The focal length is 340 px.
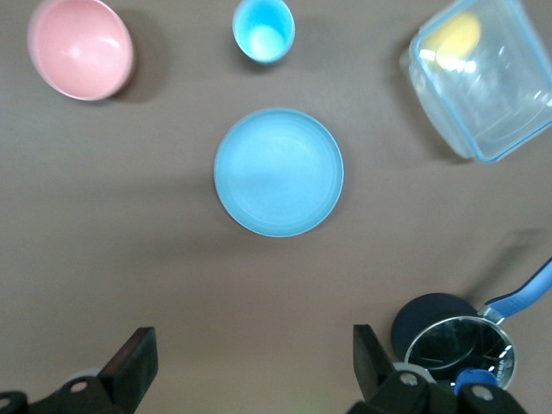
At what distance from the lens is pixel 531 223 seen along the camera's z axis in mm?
552

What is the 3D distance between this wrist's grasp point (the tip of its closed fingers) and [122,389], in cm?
6.5

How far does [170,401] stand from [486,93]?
75.0 cm

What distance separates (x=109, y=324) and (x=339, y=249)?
17.23 inches

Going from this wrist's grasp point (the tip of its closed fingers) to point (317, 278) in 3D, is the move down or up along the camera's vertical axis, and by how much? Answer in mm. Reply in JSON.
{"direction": "down", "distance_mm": 61}

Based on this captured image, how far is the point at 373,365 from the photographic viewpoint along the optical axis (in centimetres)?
11.5

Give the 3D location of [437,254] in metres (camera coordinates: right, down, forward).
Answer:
(0.272, 0.078, 0.566)

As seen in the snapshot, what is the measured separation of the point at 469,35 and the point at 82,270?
0.71 metres

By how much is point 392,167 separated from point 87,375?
26.40 inches

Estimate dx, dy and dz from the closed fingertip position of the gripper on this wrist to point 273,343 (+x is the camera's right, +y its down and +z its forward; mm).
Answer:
(3, 187, 444)

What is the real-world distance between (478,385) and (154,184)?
0.53 metres

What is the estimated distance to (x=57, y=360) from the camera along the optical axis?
0.62 meters

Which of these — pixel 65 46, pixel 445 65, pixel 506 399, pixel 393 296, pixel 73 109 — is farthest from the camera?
pixel 393 296

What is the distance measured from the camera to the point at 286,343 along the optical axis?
60.7cm

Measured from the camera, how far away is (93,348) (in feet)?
2.02

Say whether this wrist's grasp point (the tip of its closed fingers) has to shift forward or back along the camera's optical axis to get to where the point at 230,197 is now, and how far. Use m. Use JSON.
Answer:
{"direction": "forward", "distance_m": 0.379}

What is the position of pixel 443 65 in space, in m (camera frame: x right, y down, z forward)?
(0.224, -0.194, 0.448)

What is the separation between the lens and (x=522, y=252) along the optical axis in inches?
22.17

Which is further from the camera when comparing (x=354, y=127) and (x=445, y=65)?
(x=354, y=127)

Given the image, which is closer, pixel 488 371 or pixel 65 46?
pixel 65 46

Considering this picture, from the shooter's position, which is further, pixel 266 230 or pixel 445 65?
pixel 266 230

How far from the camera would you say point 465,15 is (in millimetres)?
440

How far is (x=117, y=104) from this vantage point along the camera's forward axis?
523mm

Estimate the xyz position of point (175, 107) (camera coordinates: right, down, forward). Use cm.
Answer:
(-16.1, -15.9, 52.3)

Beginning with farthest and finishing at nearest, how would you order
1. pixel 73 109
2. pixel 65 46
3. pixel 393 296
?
pixel 393 296, pixel 73 109, pixel 65 46

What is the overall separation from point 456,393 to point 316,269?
474 mm

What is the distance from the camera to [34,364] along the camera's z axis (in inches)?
24.54
